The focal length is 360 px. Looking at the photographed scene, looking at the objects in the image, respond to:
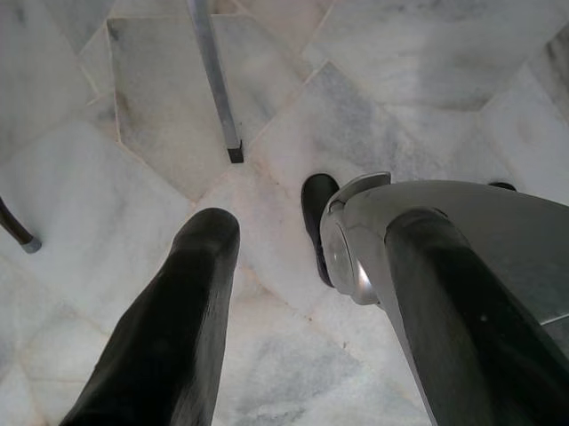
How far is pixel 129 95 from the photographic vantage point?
1.909ft

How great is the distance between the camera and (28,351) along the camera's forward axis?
2.039 feet

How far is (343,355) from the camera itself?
615mm

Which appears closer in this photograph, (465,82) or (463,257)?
(463,257)

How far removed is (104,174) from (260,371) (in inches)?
16.82

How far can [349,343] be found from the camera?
0.612 m

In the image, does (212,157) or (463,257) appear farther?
(212,157)

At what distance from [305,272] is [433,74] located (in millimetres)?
385

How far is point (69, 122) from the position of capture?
587mm

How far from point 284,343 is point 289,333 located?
0.021 m

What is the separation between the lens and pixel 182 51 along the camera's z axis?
1.889 feet

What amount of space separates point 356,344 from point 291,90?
1.449 ft

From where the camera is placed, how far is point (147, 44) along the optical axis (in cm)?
57.5

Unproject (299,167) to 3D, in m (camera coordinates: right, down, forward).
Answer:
(0.020, -0.076, 0.591)

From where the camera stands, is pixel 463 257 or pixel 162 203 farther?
pixel 162 203

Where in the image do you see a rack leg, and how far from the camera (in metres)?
[214,81], 0.447 metres

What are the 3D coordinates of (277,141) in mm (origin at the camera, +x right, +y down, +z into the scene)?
(-15, -118, 589)

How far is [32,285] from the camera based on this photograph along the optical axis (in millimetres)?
611
